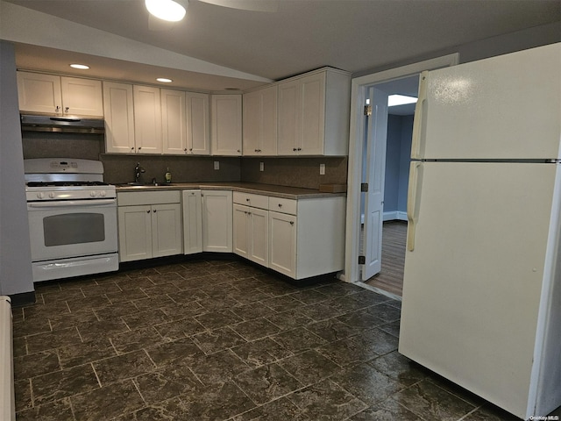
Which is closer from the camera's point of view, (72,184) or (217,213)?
(72,184)

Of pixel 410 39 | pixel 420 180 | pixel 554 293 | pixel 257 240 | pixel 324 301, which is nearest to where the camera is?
pixel 554 293

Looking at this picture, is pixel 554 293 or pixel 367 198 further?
pixel 367 198

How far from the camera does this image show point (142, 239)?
4.07m

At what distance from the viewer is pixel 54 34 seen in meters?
2.91

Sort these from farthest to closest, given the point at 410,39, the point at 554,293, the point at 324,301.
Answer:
the point at 324,301
the point at 410,39
the point at 554,293

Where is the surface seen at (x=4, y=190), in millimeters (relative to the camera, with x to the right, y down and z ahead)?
(-2265, -162, 2945)

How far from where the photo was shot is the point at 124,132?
13.7ft

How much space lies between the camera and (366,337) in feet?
8.50

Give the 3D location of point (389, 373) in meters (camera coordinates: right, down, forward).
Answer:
(0.66, 0.98, 2.16)

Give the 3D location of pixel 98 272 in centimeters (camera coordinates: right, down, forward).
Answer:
(-192, 65, 379)

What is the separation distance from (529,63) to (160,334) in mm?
2688

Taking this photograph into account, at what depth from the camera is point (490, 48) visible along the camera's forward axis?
2.53 metres

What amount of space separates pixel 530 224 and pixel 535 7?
1349 mm

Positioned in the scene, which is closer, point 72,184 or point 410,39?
point 410,39

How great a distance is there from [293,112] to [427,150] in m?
2.04

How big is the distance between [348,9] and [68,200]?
10.0ft

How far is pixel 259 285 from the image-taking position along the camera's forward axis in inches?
143

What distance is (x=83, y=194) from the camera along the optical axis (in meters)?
3.62

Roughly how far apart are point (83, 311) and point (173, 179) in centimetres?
229

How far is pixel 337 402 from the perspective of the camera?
6.19 ft

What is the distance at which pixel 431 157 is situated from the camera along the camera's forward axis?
1993mm

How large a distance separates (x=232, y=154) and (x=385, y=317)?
9.39ft
